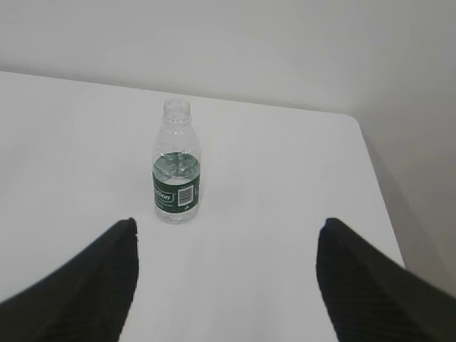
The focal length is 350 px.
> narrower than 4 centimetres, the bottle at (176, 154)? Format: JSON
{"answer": false}
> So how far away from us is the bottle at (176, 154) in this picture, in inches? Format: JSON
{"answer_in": 16}
